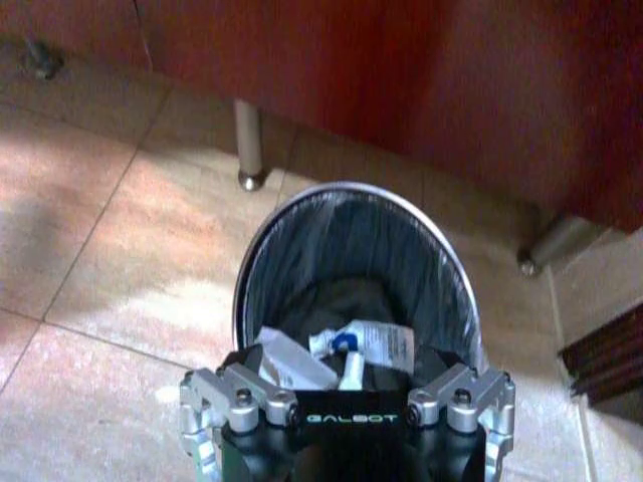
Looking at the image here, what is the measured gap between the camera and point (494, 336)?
2.025ft

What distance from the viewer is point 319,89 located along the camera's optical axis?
447 mm

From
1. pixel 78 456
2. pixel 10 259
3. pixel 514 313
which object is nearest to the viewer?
pixel 78 456

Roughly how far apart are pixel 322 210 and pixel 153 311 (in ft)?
1.14

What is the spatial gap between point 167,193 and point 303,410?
59.5 centimetres

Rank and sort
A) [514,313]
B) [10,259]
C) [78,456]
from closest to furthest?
[78,456], [10,259], [514,313]

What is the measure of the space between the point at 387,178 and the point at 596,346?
0.44 metres

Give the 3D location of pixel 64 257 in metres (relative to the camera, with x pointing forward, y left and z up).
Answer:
(0.550, 0.440, -0.012)

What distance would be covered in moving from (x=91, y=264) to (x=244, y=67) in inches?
14.53

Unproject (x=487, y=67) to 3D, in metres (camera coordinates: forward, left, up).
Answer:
(0.381, -0.193, 0.159)

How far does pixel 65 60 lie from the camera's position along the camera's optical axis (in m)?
0.72

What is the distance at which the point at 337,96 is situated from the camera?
1.473ft

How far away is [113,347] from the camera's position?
19.95 inches

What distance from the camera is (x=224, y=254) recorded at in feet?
1.96

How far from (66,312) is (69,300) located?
16mm

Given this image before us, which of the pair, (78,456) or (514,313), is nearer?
(78,456)

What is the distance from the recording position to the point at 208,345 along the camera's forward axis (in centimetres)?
53.1

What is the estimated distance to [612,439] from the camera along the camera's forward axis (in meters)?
0.55

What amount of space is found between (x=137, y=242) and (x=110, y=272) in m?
0.06

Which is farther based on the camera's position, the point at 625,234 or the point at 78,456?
the point at 625,234

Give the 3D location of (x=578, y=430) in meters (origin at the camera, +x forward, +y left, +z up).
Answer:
(0.566, -0.445, -0.240)

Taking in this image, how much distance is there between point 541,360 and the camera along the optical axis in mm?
612
